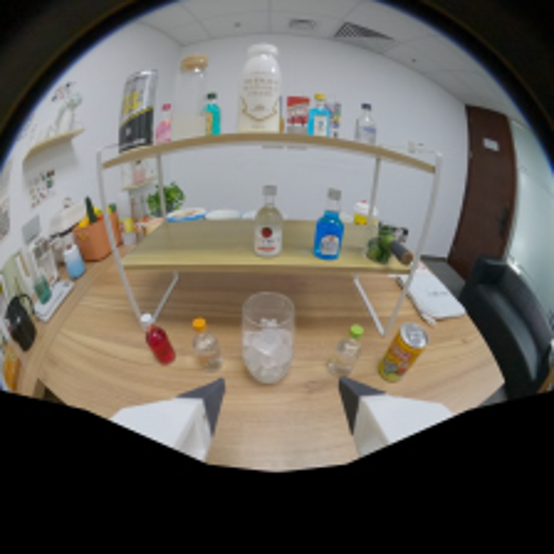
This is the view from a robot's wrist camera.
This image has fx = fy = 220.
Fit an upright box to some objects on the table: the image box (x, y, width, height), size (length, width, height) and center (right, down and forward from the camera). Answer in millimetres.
yellow beverage can: [378, 324, 50, 59], [50, 48, 95], [194, 128, 283] mm
small red bottle: [141, 314, 35, 50], [35, 25, 97], [-186, 104, 295] mm
glass with ice: [242, 292, 52, 91], [66, 64, 132], [-12, 96, 286] mm

